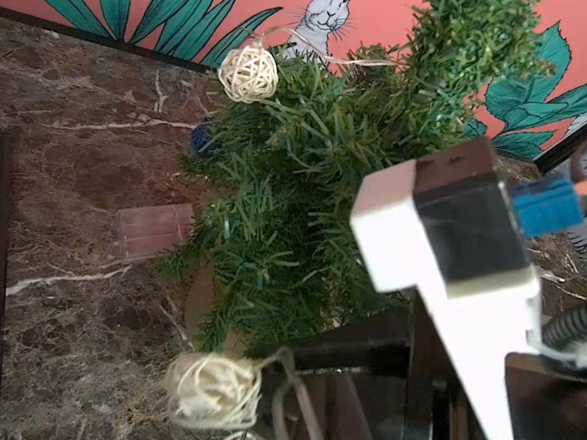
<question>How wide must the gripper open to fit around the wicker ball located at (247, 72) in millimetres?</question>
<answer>31</answer>
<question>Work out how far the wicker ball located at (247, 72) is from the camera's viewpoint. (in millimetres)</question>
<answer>223</answer>
